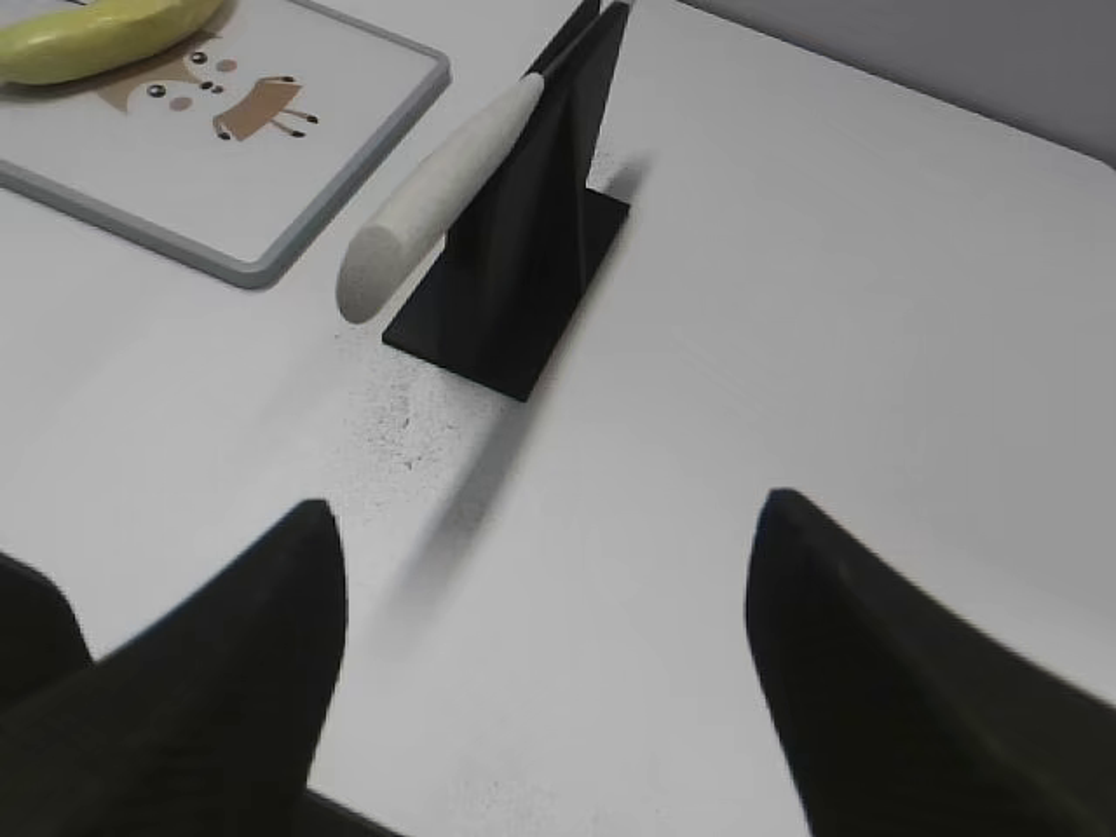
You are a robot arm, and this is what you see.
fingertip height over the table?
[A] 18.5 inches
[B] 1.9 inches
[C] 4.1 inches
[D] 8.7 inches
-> D
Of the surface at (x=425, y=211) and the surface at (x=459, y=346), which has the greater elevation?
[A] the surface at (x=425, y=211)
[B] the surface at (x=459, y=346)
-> A
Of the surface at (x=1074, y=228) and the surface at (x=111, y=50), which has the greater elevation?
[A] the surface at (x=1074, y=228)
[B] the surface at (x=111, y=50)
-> B
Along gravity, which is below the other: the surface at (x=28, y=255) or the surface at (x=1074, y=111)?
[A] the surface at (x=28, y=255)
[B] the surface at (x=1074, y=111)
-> A
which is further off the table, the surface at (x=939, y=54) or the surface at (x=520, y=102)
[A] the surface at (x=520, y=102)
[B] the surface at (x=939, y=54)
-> A
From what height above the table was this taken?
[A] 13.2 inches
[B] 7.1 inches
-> A
